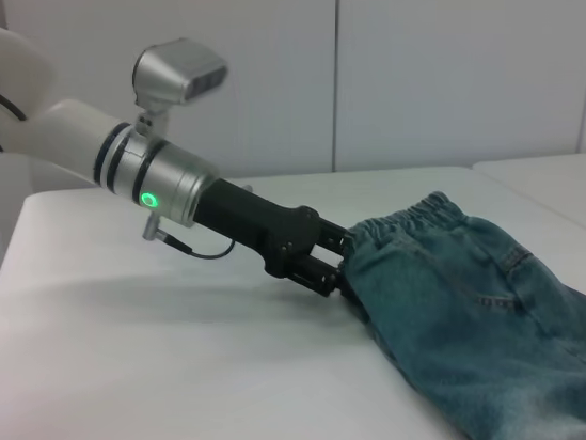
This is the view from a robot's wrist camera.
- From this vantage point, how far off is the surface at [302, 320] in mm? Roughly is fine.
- Looks like 498 mm.
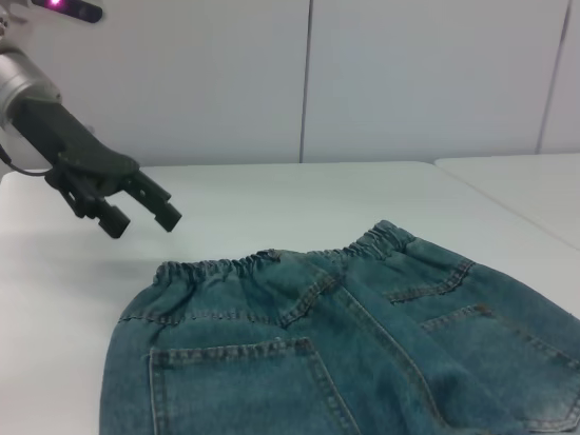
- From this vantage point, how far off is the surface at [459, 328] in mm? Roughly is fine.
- Looks like 471 mm.
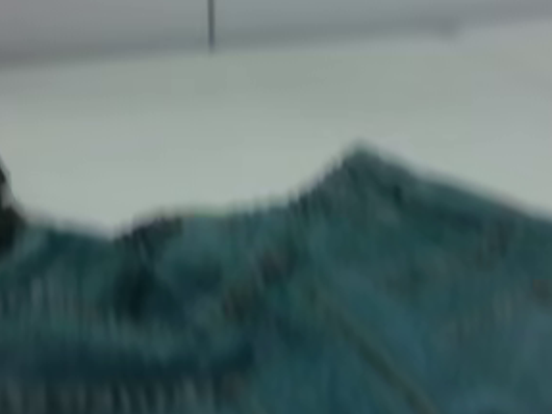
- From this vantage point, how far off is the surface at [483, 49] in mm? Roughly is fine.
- Looks like 909 mm.
